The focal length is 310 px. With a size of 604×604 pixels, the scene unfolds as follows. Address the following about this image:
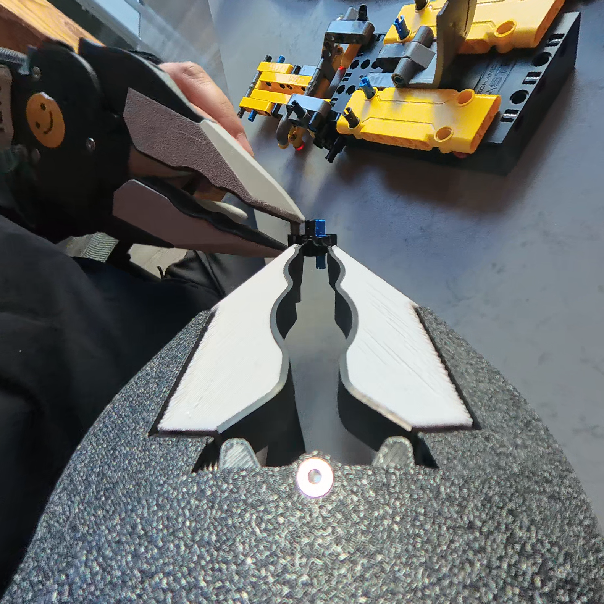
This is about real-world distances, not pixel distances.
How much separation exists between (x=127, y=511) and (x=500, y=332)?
12.8 centimetres

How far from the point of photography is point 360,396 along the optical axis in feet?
0.232

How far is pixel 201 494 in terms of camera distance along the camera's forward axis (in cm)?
5.3

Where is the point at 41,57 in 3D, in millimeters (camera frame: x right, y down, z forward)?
(-126, -120, 149)

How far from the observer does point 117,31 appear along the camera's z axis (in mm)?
3476

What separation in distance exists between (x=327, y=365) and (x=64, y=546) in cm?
12.6

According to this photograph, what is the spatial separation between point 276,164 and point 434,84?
137 mm

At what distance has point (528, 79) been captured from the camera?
10.8 cm

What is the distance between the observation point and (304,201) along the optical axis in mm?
205

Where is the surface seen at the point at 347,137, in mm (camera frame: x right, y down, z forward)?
(28, -98, 172)

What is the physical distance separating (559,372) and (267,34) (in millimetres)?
365

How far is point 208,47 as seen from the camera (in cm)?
222.3

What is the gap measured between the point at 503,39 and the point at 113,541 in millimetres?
185

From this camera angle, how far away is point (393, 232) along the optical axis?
158mm

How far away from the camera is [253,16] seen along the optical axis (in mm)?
315

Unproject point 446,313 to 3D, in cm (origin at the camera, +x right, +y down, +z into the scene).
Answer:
(6.5, 0.4, 13.4)

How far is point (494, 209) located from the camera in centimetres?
12.9

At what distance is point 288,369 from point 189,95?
0.178m
